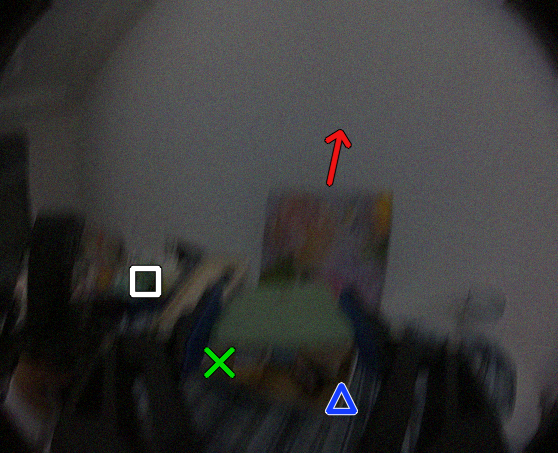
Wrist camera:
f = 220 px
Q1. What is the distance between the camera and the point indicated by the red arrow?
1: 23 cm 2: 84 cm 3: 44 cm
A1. 3: 44 cm

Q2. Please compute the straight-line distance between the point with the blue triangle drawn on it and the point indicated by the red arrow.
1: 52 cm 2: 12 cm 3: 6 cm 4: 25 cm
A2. 1: 52 cm

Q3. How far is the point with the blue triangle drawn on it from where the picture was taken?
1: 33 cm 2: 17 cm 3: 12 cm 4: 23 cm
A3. 4: 23 cm

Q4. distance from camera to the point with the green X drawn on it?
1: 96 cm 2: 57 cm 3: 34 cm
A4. 3: 34 cm

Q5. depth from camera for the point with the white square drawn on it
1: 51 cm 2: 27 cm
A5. 1: 51 cm

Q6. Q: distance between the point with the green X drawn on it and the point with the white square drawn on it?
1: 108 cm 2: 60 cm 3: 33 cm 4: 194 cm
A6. 3: 33 cm

